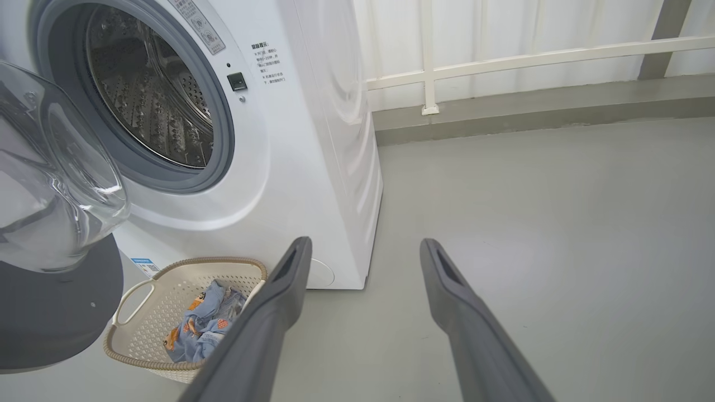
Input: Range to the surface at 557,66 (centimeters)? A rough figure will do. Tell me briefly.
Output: The surface at 557,66 appears at a camera distance of 108cm.
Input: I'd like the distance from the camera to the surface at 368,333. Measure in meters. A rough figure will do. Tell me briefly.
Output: The camera is separated from the surface at 368,333 by 0.52m.
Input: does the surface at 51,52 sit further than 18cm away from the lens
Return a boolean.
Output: true
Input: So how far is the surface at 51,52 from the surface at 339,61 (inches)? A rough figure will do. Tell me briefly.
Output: The distance from the surface at 51,52 to the surface at 339,61 is 17in.
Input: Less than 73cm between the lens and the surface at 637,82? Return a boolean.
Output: false
